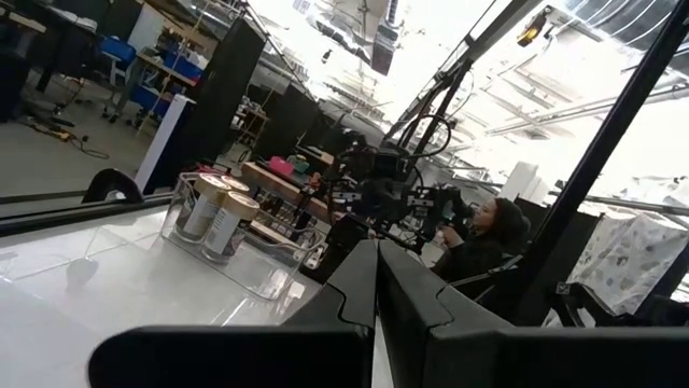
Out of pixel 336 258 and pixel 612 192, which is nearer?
pixel 336 258

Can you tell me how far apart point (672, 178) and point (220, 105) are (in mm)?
4234

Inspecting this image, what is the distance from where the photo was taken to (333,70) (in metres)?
4.75

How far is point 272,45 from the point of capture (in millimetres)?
4737

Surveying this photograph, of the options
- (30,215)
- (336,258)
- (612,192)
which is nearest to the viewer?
(30,215)

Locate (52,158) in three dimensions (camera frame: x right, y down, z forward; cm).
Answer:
(-235.7, -30.5, 276.1)

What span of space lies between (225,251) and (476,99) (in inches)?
192.24

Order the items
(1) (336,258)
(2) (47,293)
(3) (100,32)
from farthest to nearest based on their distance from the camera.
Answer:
1. (3) (100,32)
2. (1) (336,258)
3. (2) (47,293)

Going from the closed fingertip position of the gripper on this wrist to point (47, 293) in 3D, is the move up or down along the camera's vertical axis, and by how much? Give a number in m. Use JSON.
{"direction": "down", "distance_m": 0.080}

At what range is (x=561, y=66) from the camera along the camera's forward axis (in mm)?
3266

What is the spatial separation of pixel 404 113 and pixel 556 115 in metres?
1.81

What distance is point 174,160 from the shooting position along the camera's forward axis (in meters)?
3.08

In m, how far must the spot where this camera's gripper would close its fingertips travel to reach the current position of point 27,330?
0.37

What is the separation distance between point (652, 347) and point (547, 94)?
14.962 feet

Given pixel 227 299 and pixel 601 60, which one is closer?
pixel 227 299

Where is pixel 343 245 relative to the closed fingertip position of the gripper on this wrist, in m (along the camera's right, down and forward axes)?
(-0.016, 0.083, 0.632)

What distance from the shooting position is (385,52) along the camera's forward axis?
434.4 cm

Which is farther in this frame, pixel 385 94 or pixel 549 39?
pixel 385 94

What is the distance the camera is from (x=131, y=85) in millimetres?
4650

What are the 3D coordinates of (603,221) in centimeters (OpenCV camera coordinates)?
(230.5, 21.8, 309.8)

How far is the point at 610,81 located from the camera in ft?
10.22

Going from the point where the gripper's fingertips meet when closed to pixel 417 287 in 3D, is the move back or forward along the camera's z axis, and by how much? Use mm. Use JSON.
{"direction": "back", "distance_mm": 37}

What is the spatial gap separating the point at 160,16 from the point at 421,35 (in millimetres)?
3330

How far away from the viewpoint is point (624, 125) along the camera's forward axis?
2.295ft

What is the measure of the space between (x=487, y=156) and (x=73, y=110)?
5381 millimetres

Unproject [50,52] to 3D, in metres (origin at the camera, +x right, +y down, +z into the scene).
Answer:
(-3.140, -1.533, 3.655)

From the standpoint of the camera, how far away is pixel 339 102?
485.2cm
